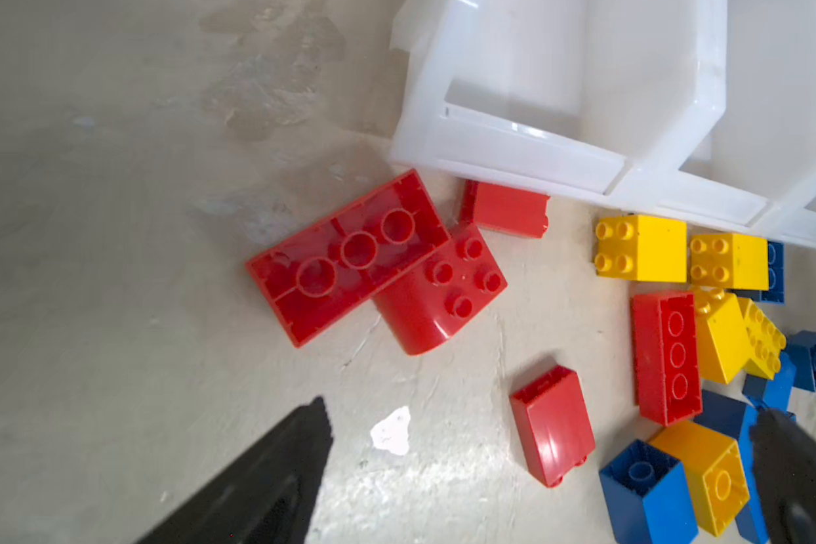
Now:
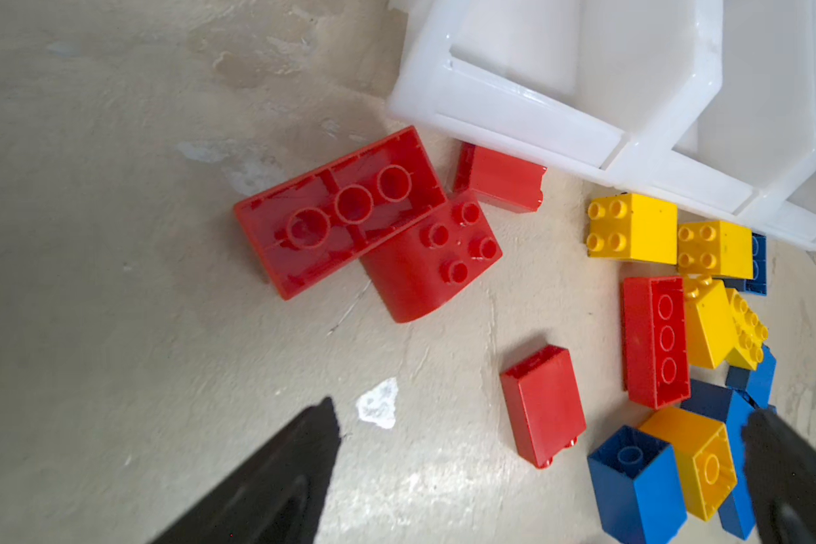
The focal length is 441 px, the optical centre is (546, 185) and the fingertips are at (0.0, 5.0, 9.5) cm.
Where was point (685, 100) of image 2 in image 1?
[688, 125]
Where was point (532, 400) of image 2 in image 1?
[541, 422]
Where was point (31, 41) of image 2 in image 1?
[59, 118]
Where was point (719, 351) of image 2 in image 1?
[733, 365]
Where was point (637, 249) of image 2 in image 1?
[644, 270]
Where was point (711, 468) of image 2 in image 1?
[722, 484]
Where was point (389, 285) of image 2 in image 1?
[398, 320]
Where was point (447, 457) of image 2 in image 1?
[460, 478]
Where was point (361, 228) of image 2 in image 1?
[368, 271]
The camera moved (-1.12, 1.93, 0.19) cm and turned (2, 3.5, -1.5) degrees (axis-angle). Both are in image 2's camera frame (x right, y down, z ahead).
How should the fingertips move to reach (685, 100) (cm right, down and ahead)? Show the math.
In image 1: (688, 125)
Lens distortion: small
Without the rotation = (688, 125) rotated by (-2, -3.5, 1.5) degrees = (660, 145)
Shift in y = 145 − 100 = 45 px
Pixels from centre = 145 − 185 = -40 px
Depth = (focal length × move down − pixels from centre × move ahead) / shift = (441 × 1.93 − (-40) × 0.19) / 45 = (851.13 − (-7.6)) / 45 = 858.73 / 45 = 19.1 cm
Right of the camera ≈ 6.0 cm
Down from the camera ≈ -3.5 cm
Offset = (right, down, depth) − fingertips = (6.0, -3.5, 19.1) − (0.0, 5.0, 9.5) = (6.0, -8.5, 9.6) cm
Between the fingers? no
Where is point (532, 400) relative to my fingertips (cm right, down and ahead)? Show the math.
In image 1: (541, 422)
Lens distortion: small
Without the rotation = (541, 422) rotated by (-2, -3.5, 1.5) degrees = (507, 442)
Shift in y = 442 − 400 = 42 px
Pixels from centre = 442 − 185 = 257 px
Depth = (focal length × move down − pixels from centre × move ahead) / shift = (441 × 1.93 − 257 × 0.19) / 42 = (851.13 − 48.83) / 42 = 802.3 / 42 = 19.1 cm
Right of the camera ≈ -0.6 cm
Down from the camera ≈ 8.7 cm
Offset = (right, down, depth) − fingertips = (-0.6, 8.7, 19.1) − (0.0, 5.0, 9.5) = (-0.6, 3.7, 9.6) cm
Between the fingers? no
